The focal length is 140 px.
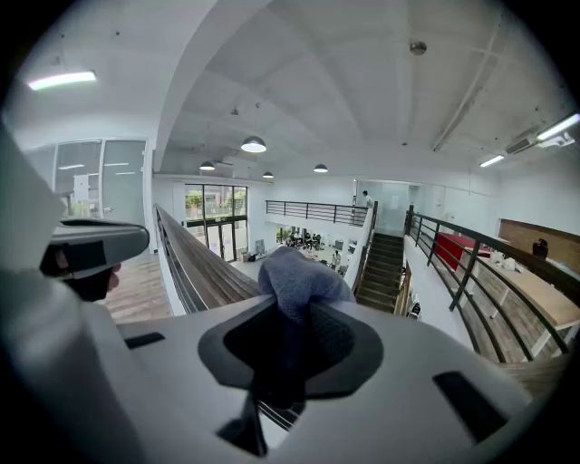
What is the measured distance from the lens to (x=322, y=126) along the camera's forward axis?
389.7cm

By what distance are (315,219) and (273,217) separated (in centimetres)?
308.2

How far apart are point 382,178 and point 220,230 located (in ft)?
27.885

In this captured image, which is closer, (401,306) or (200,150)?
(401,306)

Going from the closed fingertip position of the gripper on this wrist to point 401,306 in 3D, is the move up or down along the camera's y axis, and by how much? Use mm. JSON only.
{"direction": "down", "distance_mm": 1998}

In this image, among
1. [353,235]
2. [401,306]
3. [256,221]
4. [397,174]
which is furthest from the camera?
[256,221]

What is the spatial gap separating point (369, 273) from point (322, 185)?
185.27 inches

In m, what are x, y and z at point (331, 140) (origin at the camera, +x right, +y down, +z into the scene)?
(1.662, -3.604, 4.817)

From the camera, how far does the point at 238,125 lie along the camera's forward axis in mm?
3685

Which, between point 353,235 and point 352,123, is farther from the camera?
point 353,235

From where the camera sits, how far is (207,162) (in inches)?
170.95

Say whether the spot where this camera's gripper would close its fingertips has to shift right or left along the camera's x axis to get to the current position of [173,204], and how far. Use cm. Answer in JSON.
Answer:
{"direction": "left", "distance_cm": 536.6}

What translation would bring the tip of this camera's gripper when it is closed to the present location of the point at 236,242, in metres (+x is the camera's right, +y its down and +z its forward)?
(-3.315, 0.745, 8.198)

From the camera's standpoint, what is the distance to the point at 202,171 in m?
5.502

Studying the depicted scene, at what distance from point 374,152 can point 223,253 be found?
363.75 inches

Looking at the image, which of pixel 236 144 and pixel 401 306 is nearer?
pixel 401 306

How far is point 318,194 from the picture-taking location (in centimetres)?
701.2

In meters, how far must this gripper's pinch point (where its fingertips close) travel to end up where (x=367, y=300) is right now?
4.716

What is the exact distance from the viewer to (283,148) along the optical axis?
5633mm

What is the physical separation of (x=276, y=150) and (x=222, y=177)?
296.0 cm

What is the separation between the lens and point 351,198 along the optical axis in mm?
6076

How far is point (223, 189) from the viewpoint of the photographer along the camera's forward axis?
7.106 m

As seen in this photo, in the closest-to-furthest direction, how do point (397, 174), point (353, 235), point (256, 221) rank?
point (397, 174) → point (353, 235) → point (256, 221)

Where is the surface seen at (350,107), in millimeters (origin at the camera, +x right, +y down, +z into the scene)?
(1596, -3234, 2733)

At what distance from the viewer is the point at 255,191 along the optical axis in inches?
331.22

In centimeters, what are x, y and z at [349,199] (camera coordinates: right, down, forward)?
(282.5, -142.2, 613.7)

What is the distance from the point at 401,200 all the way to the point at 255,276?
8641mm
